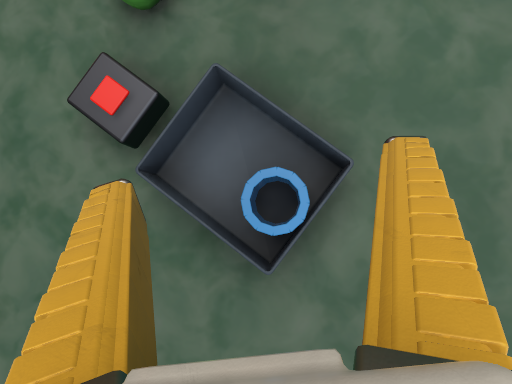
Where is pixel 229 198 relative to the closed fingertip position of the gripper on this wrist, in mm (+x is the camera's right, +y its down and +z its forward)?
(-27, 11, 156)

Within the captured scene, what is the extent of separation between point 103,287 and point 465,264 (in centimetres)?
9.0

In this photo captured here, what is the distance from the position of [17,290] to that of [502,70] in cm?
52.4

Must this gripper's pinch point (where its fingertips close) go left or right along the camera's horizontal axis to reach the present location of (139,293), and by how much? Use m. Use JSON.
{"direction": "left", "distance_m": 0.036}

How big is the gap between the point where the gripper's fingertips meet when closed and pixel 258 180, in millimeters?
110

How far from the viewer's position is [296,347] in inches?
12.42

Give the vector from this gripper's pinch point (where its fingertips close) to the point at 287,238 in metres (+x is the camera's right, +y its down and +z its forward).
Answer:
(0.029, 0.049, 0.149)

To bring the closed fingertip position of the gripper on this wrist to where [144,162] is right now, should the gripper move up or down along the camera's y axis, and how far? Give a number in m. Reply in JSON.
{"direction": "up", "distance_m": 0.022}

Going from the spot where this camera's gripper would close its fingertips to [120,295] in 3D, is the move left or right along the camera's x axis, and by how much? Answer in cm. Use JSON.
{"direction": "left", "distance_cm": 3.7}

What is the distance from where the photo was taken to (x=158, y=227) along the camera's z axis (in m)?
0.334

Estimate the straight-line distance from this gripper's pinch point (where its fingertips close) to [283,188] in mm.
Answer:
154

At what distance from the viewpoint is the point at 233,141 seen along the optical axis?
327 mm

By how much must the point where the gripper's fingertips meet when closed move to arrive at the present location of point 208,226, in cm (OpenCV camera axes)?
(-4.1, 3.4, 11.6)

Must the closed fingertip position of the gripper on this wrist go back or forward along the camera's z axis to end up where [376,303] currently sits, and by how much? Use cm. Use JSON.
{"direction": "back", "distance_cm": 9.7}

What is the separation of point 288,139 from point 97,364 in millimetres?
276

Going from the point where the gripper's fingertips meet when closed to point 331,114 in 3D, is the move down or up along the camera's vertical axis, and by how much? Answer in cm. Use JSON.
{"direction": "up", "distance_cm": 7.1}

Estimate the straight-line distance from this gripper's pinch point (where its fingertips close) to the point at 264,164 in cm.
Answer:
15.7

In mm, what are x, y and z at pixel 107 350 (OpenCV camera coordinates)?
(-32, 34, 72)

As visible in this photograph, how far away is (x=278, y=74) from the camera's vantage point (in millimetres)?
331

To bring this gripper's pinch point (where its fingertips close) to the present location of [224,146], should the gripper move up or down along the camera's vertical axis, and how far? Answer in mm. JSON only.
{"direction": "up", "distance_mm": 40}
